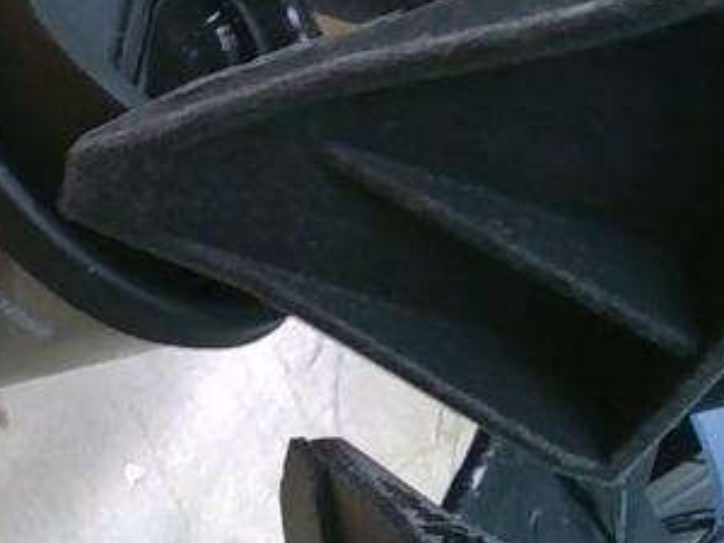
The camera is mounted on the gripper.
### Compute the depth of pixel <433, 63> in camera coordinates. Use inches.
About 4.5 in from the camera.

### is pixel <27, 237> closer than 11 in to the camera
Yes.

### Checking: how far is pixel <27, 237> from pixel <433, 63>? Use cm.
Close to 6.0 cm.

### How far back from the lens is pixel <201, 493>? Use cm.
About 28.5 cm.

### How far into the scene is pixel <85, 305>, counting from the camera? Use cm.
About 14.5 cm from the camera.

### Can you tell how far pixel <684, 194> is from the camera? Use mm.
127 mm from the camera.

